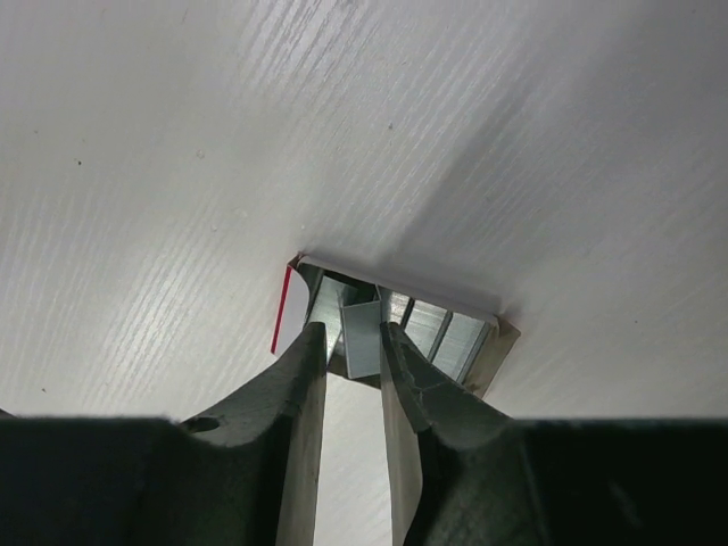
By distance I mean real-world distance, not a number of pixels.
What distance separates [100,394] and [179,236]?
0.102m

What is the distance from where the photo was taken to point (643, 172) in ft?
0.429

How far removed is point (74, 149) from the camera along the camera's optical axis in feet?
0.518

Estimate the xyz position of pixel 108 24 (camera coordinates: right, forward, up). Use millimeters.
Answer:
(-72, 136, 70)

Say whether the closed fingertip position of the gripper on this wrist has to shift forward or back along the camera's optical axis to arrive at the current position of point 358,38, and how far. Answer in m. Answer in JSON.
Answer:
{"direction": "back", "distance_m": 0.023}

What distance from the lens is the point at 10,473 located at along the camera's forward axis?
0.104 ft

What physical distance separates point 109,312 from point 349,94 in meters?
0.129

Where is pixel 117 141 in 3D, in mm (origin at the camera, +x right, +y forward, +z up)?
(-78, 154, 42)

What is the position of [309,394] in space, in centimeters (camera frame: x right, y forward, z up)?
(-1.0, 9.4, -2.3)

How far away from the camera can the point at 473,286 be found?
0.514ft

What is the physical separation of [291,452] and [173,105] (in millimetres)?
117

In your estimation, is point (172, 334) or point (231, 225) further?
point (172, 334)

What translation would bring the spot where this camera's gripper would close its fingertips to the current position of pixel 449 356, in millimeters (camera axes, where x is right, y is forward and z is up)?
(33, 18, -11)

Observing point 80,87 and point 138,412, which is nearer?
point 80,87

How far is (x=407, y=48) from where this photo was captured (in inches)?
4.96

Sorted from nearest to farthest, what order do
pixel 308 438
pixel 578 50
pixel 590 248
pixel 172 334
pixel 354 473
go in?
pixel 308 438, pixel 578 50, pixel 590 248, pixel 172 334, pixel 354 473

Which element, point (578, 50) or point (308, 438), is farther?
point (578, 50)

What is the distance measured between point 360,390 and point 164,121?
4.56 inches

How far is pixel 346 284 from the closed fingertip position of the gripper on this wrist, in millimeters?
16

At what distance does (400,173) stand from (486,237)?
0.105 ft

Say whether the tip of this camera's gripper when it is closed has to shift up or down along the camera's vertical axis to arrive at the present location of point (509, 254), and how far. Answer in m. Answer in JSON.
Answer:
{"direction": "up", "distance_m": 0.023}

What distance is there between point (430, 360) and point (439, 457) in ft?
0.409

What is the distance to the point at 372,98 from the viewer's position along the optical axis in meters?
0.134

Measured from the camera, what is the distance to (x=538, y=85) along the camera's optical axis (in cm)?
12.5

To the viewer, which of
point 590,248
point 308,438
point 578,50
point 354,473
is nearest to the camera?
point 308,438

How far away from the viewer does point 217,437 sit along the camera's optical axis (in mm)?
67

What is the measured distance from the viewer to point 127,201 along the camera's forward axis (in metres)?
0.165
